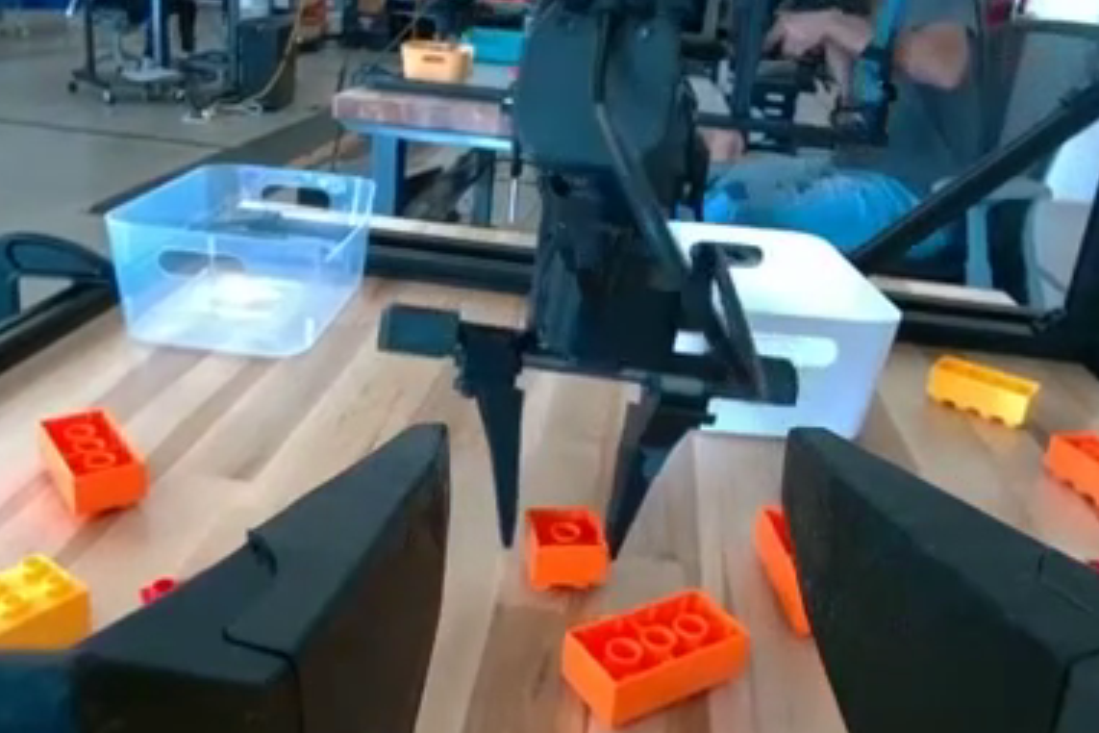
1. If the small yellow block at (x=976, y=388) were pushed to the orange-red block at (x=653, y=653), would it move closer to the viewer or farther from the viewer?
Closer.
2. Picture-wise, does getting the small yellow block at (x=976, y=388) to the orange-red block at (x=653, y=653) require moving it down or up?
Down.
3. Taking the orange-red block at (x=653, y=653) as reference, does the small yellow block at (x=976, y=388) lie to the right or left of it in the picture?
Right.
